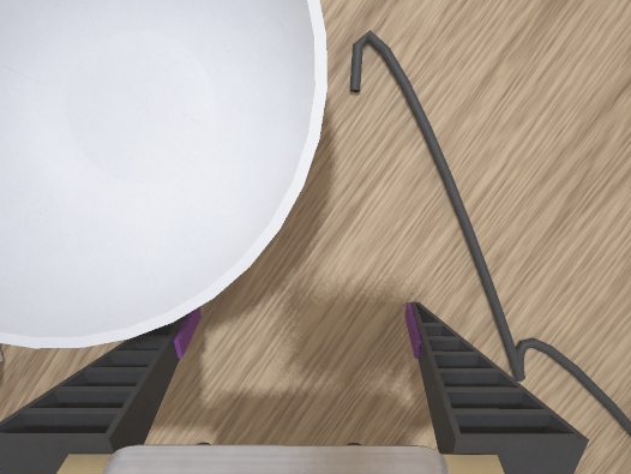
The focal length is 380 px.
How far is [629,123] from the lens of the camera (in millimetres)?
140

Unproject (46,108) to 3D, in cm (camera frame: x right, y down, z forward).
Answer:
(-10.2, -4.9, 14.8)

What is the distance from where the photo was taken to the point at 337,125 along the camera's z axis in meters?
0.15

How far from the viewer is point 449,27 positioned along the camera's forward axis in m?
0.14

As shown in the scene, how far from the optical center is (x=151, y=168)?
149 millimetres

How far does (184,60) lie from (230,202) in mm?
58

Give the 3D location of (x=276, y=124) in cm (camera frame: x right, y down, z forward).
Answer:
(-1.3, -3.9, 12.9)

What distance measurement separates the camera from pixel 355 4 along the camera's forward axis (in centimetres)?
14.0

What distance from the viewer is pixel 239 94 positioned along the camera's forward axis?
0.14 m

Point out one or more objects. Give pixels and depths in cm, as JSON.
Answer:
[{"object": "bowl", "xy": [124, 123], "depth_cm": 14.8}]

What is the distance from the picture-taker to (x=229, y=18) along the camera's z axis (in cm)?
13.3

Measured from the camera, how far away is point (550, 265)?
14.9 cm

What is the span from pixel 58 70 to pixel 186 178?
6.2cm

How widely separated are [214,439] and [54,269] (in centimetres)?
9.4

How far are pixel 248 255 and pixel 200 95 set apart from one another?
0.08 meters
